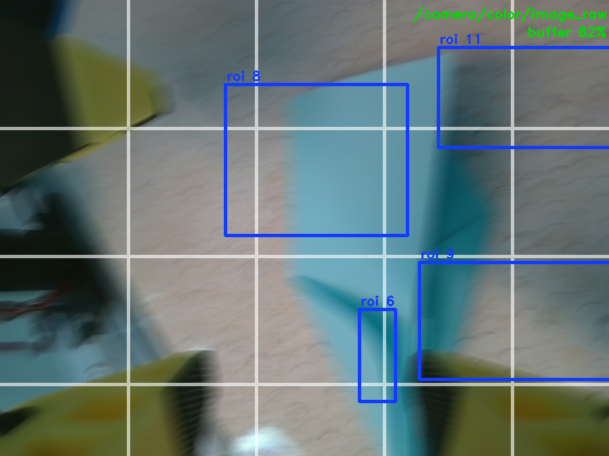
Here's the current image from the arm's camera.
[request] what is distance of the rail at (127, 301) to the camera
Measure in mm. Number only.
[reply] 331
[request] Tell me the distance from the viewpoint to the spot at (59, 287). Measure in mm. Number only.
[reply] 375
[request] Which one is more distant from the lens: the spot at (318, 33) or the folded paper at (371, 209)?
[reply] spot at (318, 33)
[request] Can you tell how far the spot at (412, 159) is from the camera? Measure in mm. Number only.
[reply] 145
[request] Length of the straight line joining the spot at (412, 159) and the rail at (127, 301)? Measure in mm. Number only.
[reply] 288
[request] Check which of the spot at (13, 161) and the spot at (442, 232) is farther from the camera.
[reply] spot at (442, 232)
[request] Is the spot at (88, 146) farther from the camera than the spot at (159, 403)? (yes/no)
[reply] yes
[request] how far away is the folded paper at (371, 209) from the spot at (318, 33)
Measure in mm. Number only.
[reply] 123
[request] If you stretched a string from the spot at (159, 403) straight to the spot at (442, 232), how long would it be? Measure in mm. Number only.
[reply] 132
